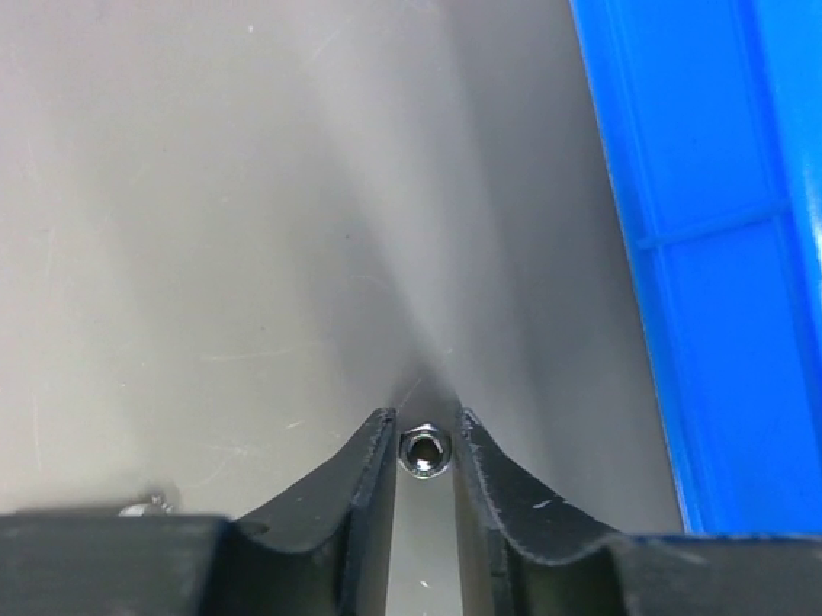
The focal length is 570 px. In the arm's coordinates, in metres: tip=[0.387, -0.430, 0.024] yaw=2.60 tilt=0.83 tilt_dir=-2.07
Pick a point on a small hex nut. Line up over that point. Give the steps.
Small hex nut: at (426, 451)
Where the gripper would land: (422, 421)
Error right in the image ≈ 0.002 m
Error up in the image ≈ -0.008 m
Image right, in the arm's axes = (cos(yaw), sin(yaw)) = (cos(2.60), sin(2.60)) = (-0.857, 0.516)
Image up, in the arm's axes = (-sin(yaw), cos(yaw)) = (-0.516, -0.857)
Move = error right × image right + error up × image up = 0.002 × (-0.857, 0.516) + (-0.008) × (-0.516, -0.857) = (0.002, 0.008) m
New position = tip + move = (0.387, -0.430) + (0.002, 0.008) = (0.389, -0.422) m
Distance to move = √(0.002² + 0.008²) = 0.008 m
Already lined up (within 0.02 m)? 0.008 < 0.02, so yes
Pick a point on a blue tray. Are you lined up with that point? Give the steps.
Blue tray: at (735, 108)
Where the gripper would land: (422, 421)
Error right in the image ≈ 0.051 m
Error up in the image ≈ 0.057 m
Image right, in the arm's axes = (cos(yaw), sin(yaw)) = (cos(2.60), sin(2.60)) = (-0.857, 0.516)
Image up, in the arm's axes = (-sin(yaw), cos(yaw)) = (-0.516, -0.857)
Move = error right × image right + error up × image up = 0.051 × (-0.857, 0.516) + 0.057 × (-0.516, -0.857) = (-0.073, -0.023) m
New position = tip + move = (0.387, -0.430) + (-0.073, -0.023) = (0.314, -0.453) m
Distance to move = √((-0.073)² + (-0.023)²) = 0.077 m
Lined up (within 0.02 m)? 0.077 ≥ 0.02, so no
